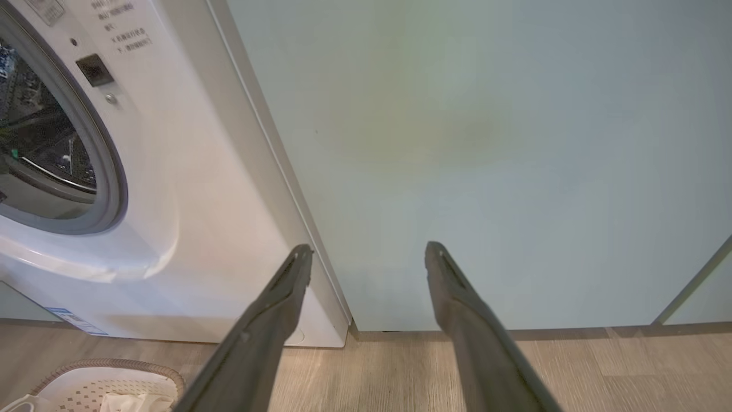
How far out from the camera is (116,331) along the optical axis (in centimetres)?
54.7

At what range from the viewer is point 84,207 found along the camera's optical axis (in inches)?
13.64

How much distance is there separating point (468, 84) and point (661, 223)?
0.239 m

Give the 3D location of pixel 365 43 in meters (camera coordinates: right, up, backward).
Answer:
(0.000, 0.102, -0.172)

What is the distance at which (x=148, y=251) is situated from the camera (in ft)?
1.196

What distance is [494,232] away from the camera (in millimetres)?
271

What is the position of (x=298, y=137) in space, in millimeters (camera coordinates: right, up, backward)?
(-51, 55, -218)

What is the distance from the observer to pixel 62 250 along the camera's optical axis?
0.395 metres

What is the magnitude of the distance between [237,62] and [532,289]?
1.235ft

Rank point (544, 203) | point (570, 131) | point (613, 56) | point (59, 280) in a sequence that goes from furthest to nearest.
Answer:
point (59, 280) > point (544, 203) > point (570, 131) > point (613, 56)

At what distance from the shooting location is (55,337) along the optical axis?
66.0 cm

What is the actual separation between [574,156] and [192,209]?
34.3 centimetres

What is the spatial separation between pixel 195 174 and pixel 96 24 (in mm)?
119

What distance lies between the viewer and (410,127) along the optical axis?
20.7 cm

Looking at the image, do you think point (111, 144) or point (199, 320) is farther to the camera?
point (199, 320)

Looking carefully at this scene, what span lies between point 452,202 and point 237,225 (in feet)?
0.698

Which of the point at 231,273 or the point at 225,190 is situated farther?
the point at 231,273

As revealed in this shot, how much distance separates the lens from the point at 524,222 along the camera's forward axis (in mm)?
261

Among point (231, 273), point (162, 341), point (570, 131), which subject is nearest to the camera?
point (570, 131)

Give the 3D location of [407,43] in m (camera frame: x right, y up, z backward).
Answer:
(0.026, 0.102, -0.171)

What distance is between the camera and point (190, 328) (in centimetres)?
48.6

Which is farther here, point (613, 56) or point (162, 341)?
point (162, 341)

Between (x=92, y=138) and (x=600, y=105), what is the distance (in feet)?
1.388
